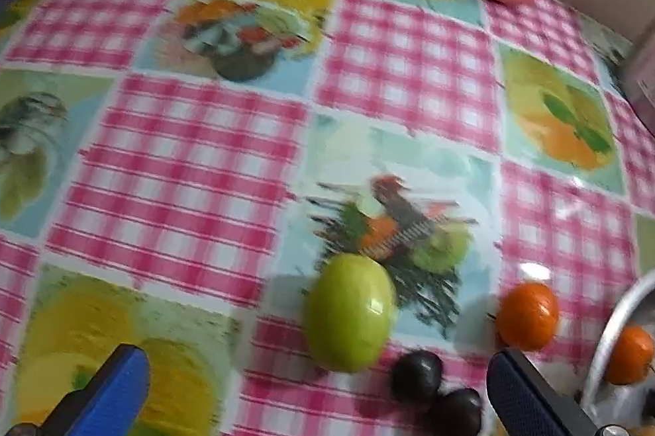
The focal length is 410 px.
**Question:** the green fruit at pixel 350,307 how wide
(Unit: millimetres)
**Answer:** 37 mm

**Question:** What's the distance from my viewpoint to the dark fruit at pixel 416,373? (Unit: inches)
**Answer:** 6.5 in

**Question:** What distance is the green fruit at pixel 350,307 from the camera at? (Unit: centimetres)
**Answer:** 15.8 cm

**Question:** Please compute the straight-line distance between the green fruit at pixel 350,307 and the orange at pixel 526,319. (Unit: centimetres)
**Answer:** 8.8 cm

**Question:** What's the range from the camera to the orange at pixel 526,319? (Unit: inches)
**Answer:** 6.7 in

